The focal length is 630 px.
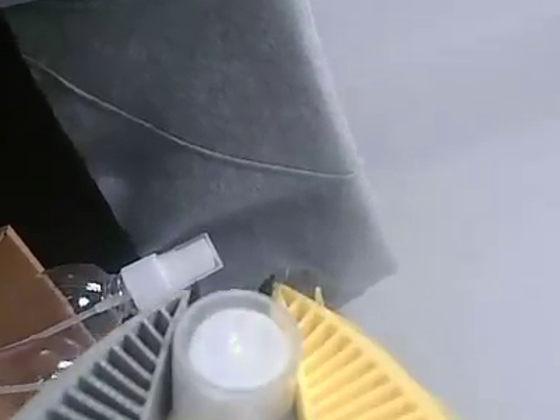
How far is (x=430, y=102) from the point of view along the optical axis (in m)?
0.997

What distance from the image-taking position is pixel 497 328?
0.765 meters

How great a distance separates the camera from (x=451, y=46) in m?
1.031

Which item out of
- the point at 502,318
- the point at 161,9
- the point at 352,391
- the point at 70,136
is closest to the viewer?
the point at 352,391

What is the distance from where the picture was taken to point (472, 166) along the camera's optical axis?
92.7 cm

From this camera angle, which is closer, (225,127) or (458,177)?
(225,127)

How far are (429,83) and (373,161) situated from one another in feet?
0.538

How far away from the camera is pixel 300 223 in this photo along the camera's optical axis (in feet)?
1.665

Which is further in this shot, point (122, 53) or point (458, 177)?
point (458, 177)

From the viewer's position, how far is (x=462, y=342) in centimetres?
76.5

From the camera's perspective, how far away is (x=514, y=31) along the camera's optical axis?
101.2 cm

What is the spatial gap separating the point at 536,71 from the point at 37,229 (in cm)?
80.7

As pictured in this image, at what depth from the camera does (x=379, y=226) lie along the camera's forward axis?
0.509 meters

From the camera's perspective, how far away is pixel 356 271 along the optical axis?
0.551m

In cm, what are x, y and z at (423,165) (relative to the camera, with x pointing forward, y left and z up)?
(94.7, -21.4, 6.6)

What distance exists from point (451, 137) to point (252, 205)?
556 mm

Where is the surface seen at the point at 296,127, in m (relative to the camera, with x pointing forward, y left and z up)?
(0.447, -0.012, 0.058)

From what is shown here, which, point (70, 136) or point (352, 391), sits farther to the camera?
point (70, 136)

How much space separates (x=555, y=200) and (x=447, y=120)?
0.674 feet

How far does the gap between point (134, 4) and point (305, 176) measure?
0.168 meters

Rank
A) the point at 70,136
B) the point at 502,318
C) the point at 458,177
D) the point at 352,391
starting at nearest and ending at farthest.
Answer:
the point at 352,391, the point at 70,136, the point at 502,318, the point at 458,177

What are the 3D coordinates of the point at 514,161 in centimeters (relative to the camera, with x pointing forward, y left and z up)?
(91.5, -33.7, 7.0)

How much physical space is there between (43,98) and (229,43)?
0.599 ft
